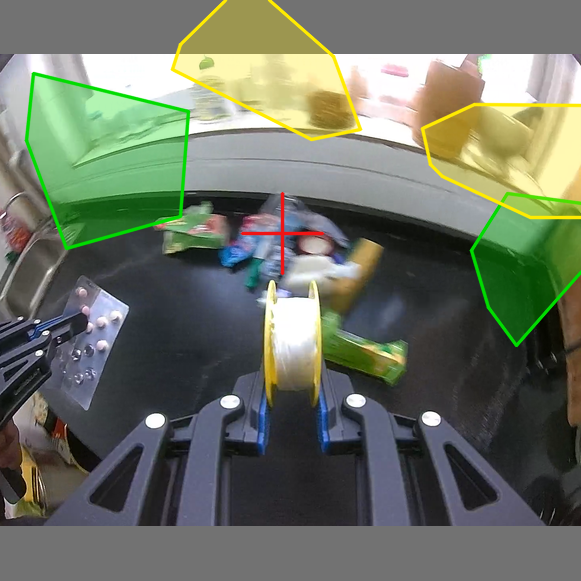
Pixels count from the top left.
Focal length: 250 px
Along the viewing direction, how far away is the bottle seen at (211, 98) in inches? Roughly 11.5 inches
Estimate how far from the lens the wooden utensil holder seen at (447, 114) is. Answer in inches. Roughly 7.8 inches
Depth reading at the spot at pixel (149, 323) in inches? Roughly 13.5 inches
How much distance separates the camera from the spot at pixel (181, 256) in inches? Roughly 16.1 inches
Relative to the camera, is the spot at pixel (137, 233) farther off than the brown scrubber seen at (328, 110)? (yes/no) Yes
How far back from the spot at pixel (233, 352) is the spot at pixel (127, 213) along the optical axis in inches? Roughly 7.2 inches
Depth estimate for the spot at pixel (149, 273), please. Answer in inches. Roughly 15.5 inches
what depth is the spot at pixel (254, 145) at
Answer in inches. Roughly 13.2 inches
